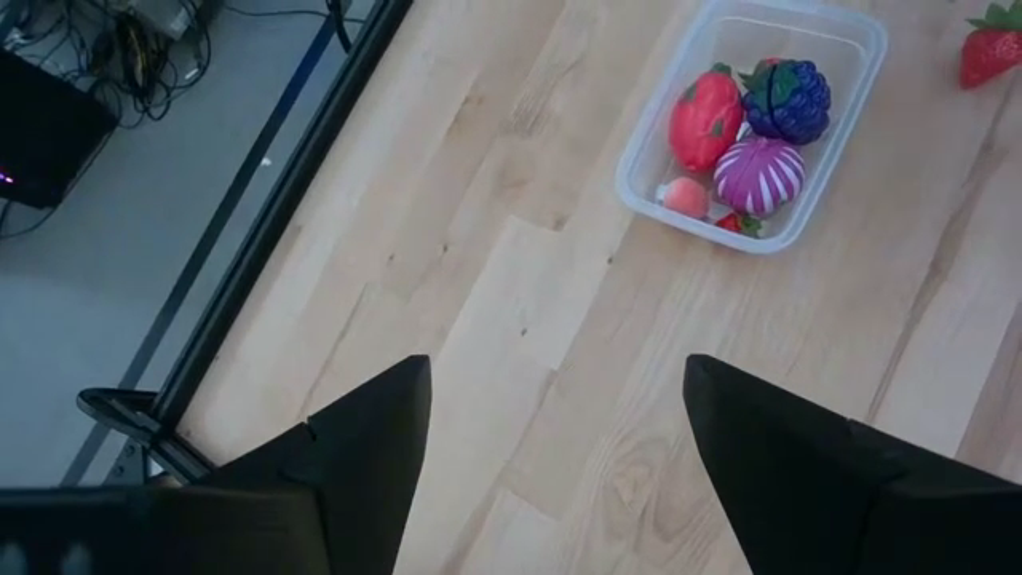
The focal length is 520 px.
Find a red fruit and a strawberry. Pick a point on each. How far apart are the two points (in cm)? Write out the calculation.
Red fruit: pixel (708, 112), depth ≈ 34.3 cm
Strawberry: pixel (992, 50), depth ≈ 32.0 cm
Offset across the image ≈ 17.2 cm
Depth offset = 34.3 − 32.0 = 2.3 cm
Straight-line distance = √(offset across the image² + depth offset²) = √(17.2² + 2.3²) = 17.4 cm
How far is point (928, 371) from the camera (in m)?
0.310
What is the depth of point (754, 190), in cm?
32.2
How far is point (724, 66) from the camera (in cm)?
35.7
